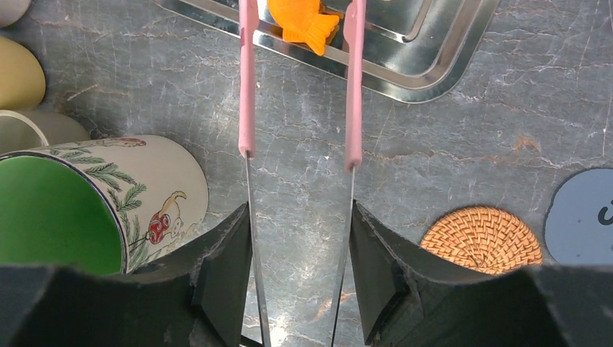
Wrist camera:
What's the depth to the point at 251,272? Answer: I'd say 11.2 inches.
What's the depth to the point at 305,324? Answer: I'd say 11.5 inches.
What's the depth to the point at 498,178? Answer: I'd say 9.6 inches.
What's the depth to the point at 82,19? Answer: I'd say 10.0 inches.
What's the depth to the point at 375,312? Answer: I'd say 3.6 inches.
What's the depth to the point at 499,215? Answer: I'd say 9.7 inches.
